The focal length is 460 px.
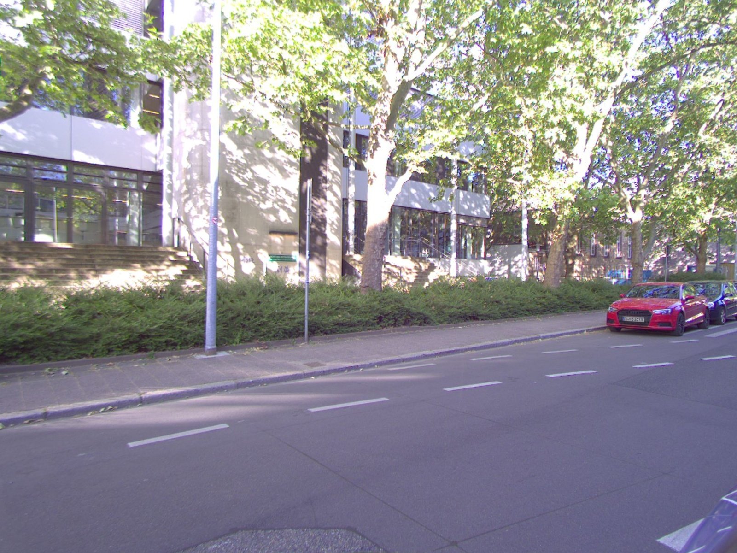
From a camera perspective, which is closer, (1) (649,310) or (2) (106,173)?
(1) (649,310)

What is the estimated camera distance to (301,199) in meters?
18.6

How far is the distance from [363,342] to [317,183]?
11075 millimetres

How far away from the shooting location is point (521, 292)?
15.7 m

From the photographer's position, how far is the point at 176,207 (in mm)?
17218

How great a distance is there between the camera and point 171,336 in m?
7.93

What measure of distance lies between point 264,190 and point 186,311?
10.0m

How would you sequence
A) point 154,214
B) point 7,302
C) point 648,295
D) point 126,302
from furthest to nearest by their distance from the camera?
point 154,214 > point 648,295 > point 126,302 > point 7,302

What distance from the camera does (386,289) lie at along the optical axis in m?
11.8

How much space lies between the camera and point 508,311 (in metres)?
14.1

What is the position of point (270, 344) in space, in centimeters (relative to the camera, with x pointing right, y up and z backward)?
(-189, -126, -885)

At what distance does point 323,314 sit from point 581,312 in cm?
1120

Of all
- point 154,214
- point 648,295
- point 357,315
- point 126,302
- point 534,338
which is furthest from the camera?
point 154,214

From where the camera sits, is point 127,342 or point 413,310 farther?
point 413,310

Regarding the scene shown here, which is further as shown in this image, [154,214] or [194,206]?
[154,214]

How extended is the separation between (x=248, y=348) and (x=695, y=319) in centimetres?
1210

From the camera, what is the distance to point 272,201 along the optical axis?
17771 millimetres

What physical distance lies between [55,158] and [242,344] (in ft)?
46.8

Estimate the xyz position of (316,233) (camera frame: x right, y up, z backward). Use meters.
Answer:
(-2.16, 1.74, -19.10)

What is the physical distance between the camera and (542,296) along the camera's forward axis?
1581cm

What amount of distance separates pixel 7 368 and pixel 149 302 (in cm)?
251

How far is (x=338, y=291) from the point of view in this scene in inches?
439

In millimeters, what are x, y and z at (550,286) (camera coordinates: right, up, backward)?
(6634, -355, -16636)
